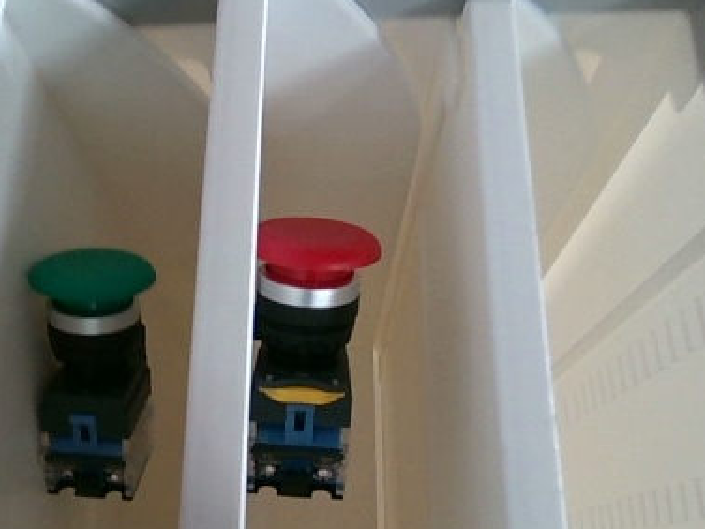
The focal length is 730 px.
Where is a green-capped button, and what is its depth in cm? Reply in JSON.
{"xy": [89, 282], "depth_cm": 21.7}
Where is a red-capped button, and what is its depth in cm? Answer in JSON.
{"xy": [314, 254], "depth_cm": 20.3}
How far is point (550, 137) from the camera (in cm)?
23.9
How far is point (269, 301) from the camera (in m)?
0.207
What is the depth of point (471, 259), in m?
0.177
